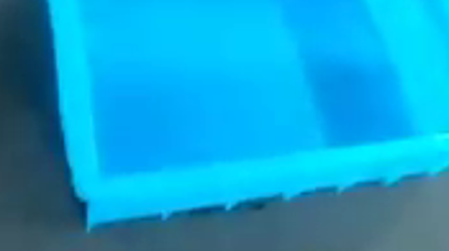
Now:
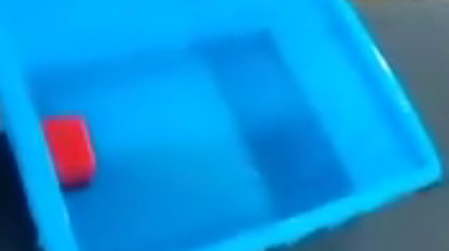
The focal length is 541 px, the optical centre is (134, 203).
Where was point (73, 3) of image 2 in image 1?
out of view
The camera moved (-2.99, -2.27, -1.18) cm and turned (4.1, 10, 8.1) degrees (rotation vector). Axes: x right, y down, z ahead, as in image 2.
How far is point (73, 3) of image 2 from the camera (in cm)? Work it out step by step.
In image 1: out of view, so can't triangulate
Depth ≈ 27.7 cm
